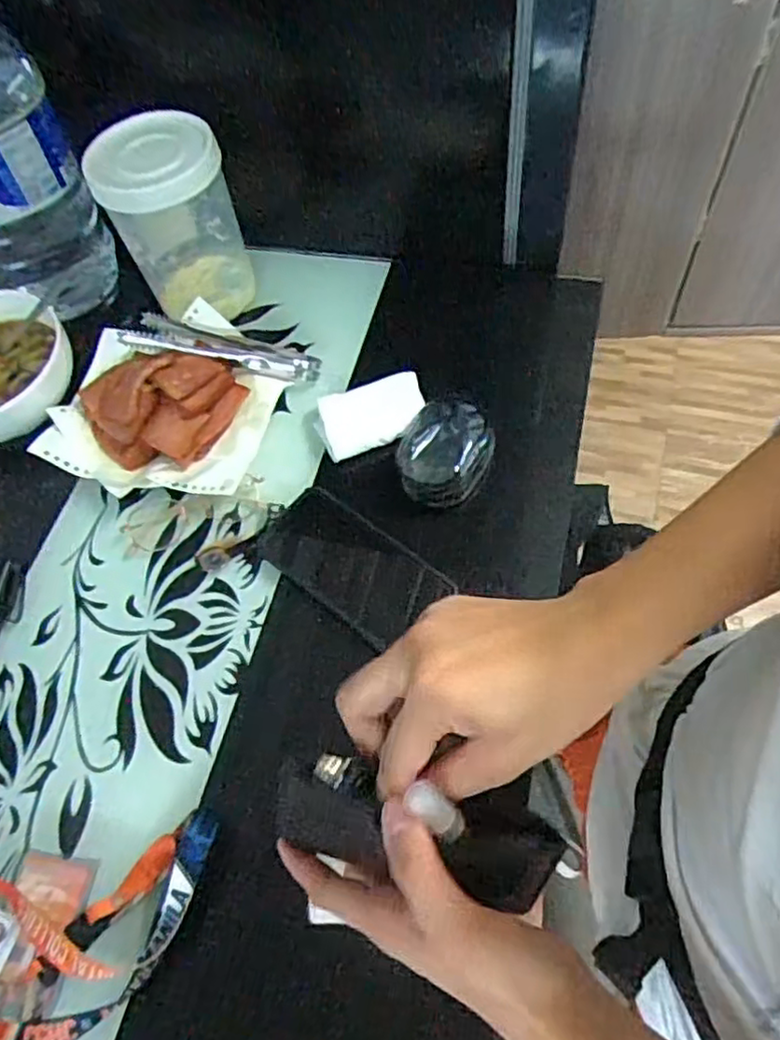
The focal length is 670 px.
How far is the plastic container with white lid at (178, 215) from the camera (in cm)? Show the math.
Endpoints: (130, 116), (232, 320)
Physical size: about 23.1 cm
Apparent size = sqrt((232 - 130)^2 + (320 - 116)^2) = 228 px
Depth = focal length * physical size / apparent size = 670 * 23.1 / 228 = 67.9 cm
